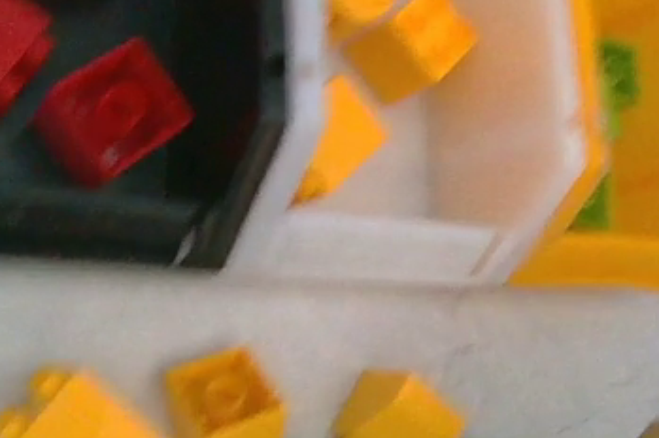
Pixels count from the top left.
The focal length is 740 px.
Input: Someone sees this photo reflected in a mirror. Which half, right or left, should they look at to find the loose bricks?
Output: right
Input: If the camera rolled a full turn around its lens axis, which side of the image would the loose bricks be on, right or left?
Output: left
